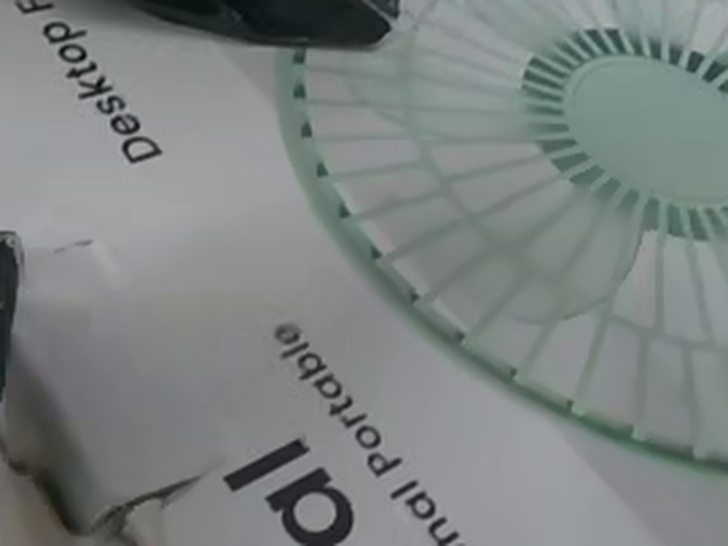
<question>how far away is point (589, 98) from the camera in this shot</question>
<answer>15.0 cm</answer>
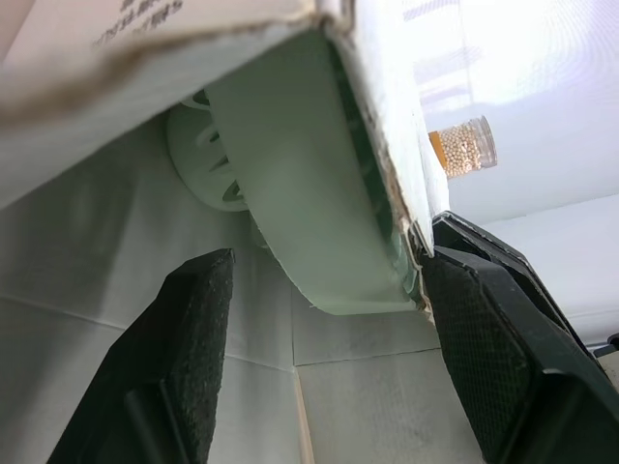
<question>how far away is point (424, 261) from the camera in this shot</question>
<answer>9.5 cm</answer>
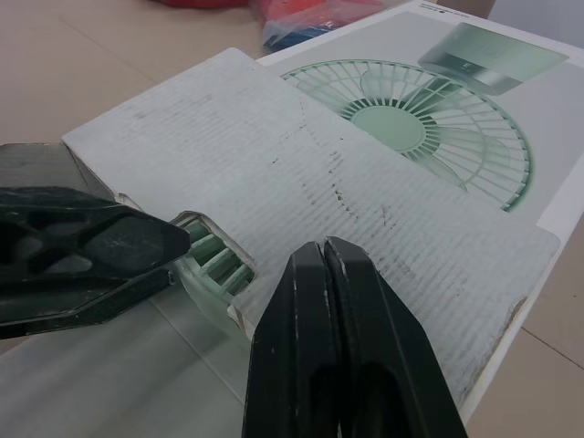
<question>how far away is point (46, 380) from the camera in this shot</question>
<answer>15.7 cm</answer>
